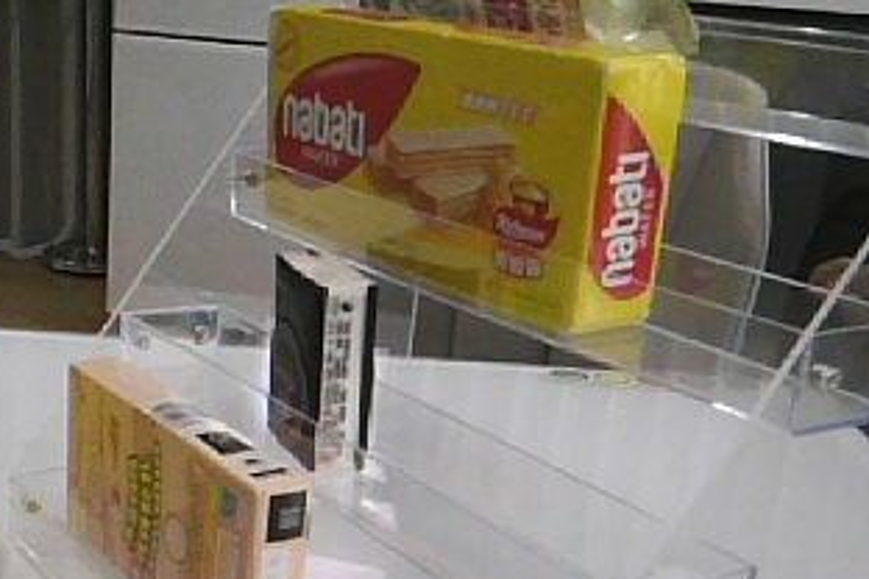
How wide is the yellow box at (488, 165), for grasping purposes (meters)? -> 0.091
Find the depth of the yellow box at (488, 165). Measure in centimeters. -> 47.9
